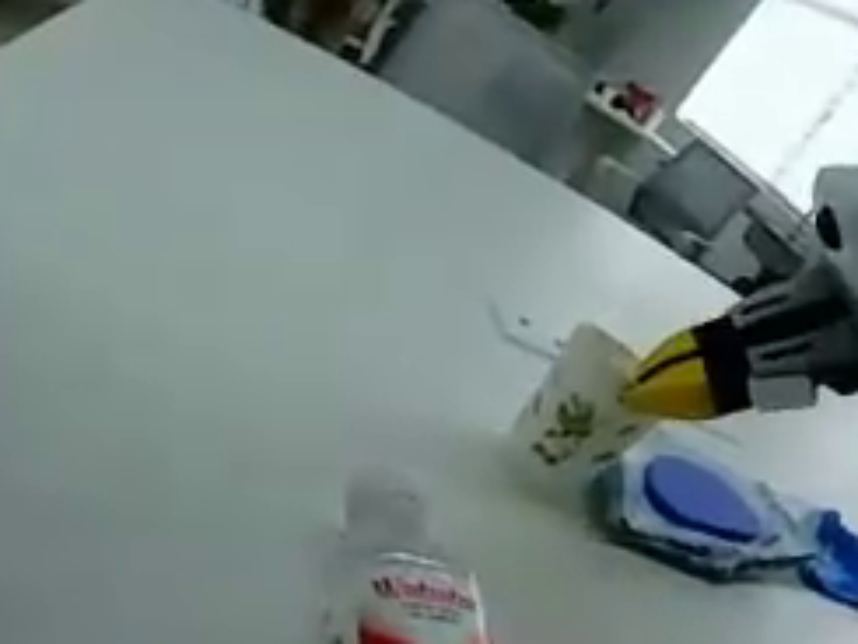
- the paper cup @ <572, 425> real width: 6.0 centimetres
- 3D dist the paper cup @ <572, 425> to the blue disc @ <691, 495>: 14.5 centimetres
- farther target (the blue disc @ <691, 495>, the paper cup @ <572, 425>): the blue disc
